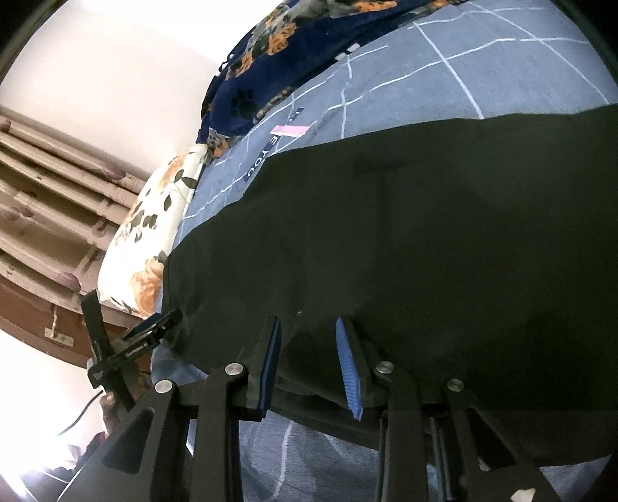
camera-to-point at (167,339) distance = 32.1cm.
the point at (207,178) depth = 56.0cm.
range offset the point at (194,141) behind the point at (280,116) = 39.5cm.
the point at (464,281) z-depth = 9.1cm.
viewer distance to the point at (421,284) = 10.5cm.
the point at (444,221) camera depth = 10.5cm.
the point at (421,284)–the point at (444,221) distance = 3.5cm.
